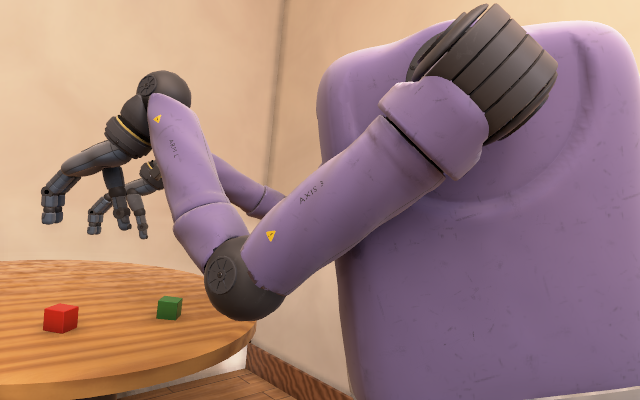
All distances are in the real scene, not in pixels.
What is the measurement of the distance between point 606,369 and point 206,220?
0.45 meters

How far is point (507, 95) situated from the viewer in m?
0.41

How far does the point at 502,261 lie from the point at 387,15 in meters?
1.52

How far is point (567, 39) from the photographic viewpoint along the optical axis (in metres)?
0.51

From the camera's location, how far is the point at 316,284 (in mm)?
2057

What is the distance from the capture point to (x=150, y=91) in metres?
0.64

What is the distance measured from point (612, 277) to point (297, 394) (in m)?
1.78

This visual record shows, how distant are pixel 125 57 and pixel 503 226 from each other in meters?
1.67

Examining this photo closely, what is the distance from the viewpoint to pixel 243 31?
2.14 m

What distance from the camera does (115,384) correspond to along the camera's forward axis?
31.11 inches

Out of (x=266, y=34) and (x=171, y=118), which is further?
(x=266, y=34)

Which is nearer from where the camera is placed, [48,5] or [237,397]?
[48,5]

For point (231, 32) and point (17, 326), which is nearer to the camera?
point (17, 326)

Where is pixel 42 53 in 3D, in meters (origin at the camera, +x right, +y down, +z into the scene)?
(-0.902, -0.476, 1.629)

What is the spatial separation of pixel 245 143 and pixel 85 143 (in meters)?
0.68

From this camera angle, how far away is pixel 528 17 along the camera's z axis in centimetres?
146.0

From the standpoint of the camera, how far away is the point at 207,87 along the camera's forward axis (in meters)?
2.05

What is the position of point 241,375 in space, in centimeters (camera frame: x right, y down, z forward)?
(-35.5, 79.5, 226.9)

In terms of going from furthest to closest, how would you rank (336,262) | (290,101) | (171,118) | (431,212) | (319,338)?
(290,101) > (319,338) > (171,118) > (336,262) > (431,212)

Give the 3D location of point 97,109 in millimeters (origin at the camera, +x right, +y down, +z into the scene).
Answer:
(-784, -319, 1767)

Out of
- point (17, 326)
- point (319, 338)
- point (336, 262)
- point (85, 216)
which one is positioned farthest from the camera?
point (319, 338)

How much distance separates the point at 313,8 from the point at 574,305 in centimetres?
188.6

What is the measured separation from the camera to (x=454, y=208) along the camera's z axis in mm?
517
